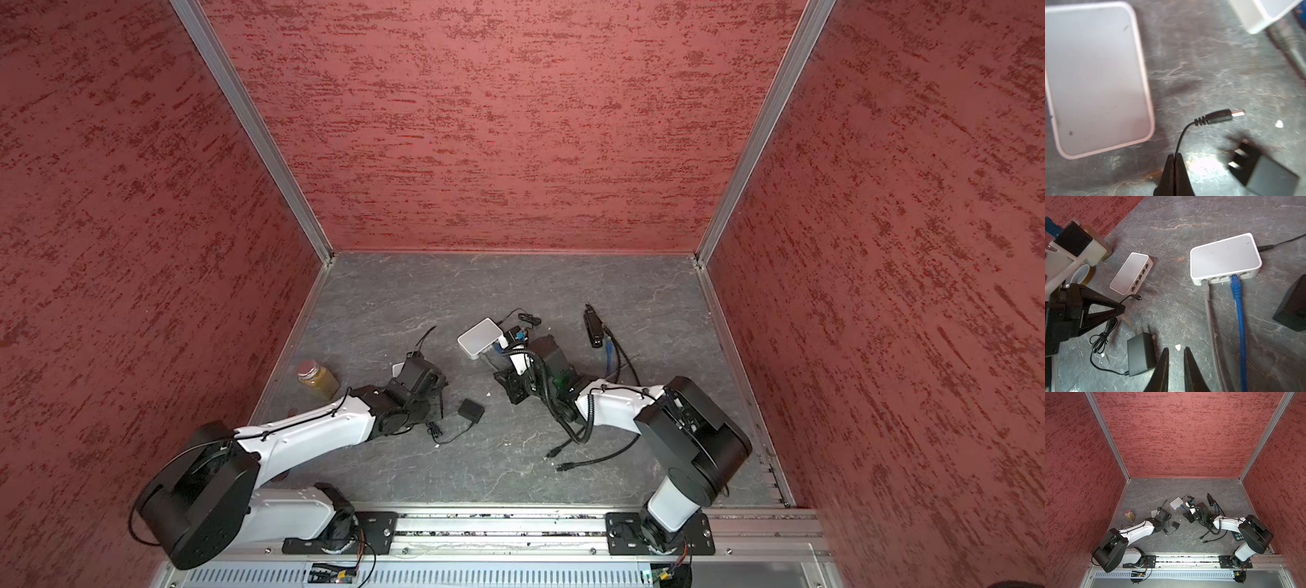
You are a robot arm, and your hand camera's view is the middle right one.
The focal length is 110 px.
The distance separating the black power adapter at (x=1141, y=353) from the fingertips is 0.10m.
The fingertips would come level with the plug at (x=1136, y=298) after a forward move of 0.15m.
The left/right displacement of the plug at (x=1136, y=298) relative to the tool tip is 0.08m to the left.
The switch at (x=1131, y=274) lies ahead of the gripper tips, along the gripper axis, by 0.18m.
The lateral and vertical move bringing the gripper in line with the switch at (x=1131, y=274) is 0.10m to the left and 0.01m up.
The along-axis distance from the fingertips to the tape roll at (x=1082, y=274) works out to 0.30m.
